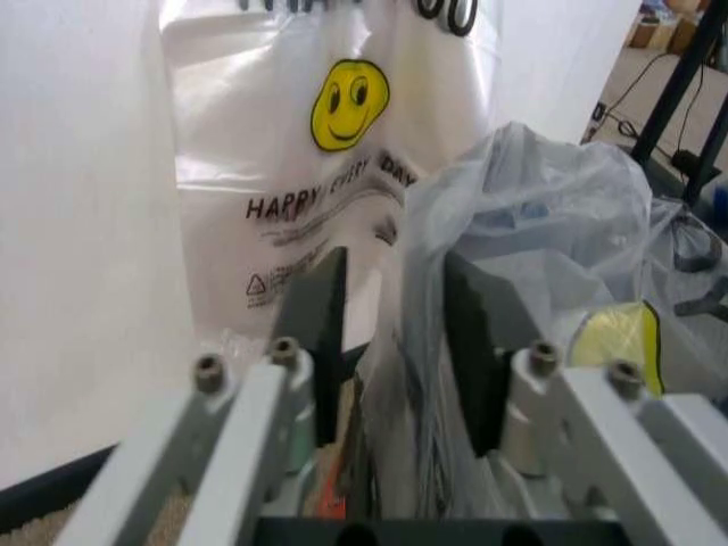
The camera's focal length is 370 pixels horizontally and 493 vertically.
Query: So how far away from us is the point at (43, 248) in this picture in cm?
Result: 28.9 cm
Query: What distance separates the point at (127, 262) from the point at (416, 151) in cm?
Result: 28.3 cm
Query: How far away from the viewer does the point at (416, 151) sit in cm?
Result: 37.5 cm
Query: camera-to-point at (167, 199) minus camera-to-point at (162, 64) in cm?
Result: 5.1 cm
Query: camera distance: the point at (127, 262) less than the point at (74, 493)? Yes or no?
Result: Yes
Query: Let me know the depth of the point at (513, 56). [cm]
Result: 45.7 cm
Query: How distant is the point at (162, 64) from the point at (167, 199) in cm?
Result: 8.7 cm
